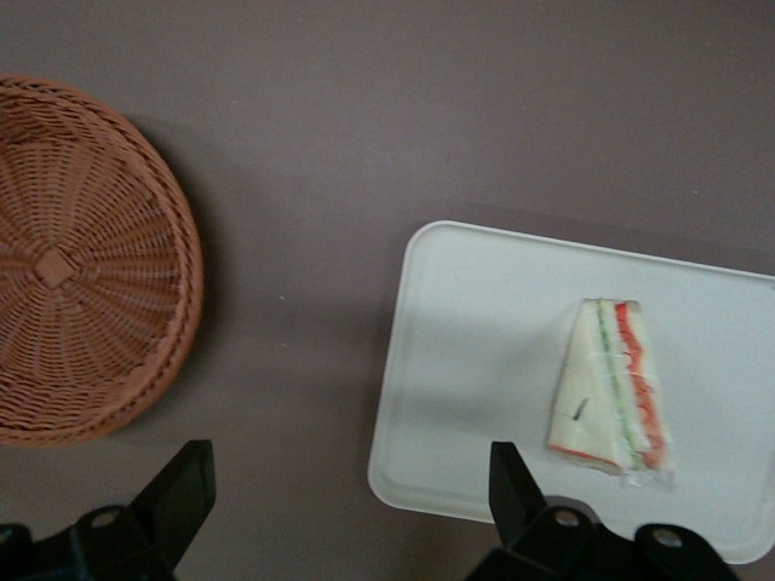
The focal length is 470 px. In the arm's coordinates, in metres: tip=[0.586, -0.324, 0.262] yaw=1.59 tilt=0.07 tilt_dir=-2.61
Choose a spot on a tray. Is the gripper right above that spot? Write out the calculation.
Tray: pixel (484, 351)
Spot straight below the gripper: (385, 324)
Error right in the picture ≈ 0.089 m
Error up in the picture ≈ -0.025 m
Picture right, in the arm's axes = (cos(yaw), sin(yaw)) = (cos(1.59), sin(1.59)) = (-0.019, 1.000)
Picture up, in the arm's axes = (-sin(yaw), cos(yaw)) = (-1.000, -0.019)
Move = error right × picture right + error up × picture up = 0.089 × (-0.019, 1.000) + (-0.025) × (-1.000, -0.019) = (0.023, 0.089) m
Target = tip + move = (0.586, -0.324) + (0.023, 0.089) = (0.609, -0.235) m
Length of the move = √(0.023² + 0.089²) = 0.092 m
Lined up (within 0.02 m)? 0.092 ≥ 0.02, so no
